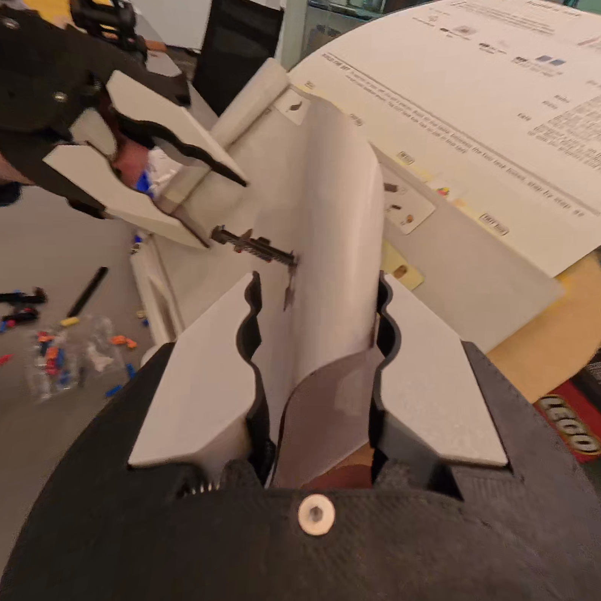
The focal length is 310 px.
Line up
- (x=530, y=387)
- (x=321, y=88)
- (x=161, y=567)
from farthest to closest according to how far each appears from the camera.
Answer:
(x=321, y=88)
(x=530, y=387)
(x=161, y=567)

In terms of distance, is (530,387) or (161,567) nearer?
(161,567)

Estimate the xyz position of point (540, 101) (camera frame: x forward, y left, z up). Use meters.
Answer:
(0.181, -0.150, 0.123)

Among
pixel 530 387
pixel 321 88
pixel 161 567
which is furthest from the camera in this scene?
pixel 321 88

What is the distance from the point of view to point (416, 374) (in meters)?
0.08

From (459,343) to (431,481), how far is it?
40 mm

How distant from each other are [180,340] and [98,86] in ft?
0.70

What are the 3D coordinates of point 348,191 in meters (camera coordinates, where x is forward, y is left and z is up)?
(0.132, -0.022, 0.047)

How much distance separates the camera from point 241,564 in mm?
44

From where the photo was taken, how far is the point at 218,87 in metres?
1.17

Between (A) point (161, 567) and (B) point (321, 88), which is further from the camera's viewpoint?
(B) point (321, 88)

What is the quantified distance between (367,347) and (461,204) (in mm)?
106

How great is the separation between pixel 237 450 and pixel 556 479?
0.07 meters

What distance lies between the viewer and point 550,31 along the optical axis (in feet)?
0.74

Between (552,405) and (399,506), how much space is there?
188 mm

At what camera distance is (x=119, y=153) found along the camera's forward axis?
25.4 cm

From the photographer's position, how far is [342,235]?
0.409 feet

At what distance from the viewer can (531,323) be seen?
129 millimetres

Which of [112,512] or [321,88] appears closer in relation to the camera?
[112,512]

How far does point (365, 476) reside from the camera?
0.512ft

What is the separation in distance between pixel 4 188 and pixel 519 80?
43.6cm

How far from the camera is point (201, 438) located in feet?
0.22

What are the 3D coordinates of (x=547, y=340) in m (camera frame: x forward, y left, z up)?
(0.126, -0.108, -0.018)
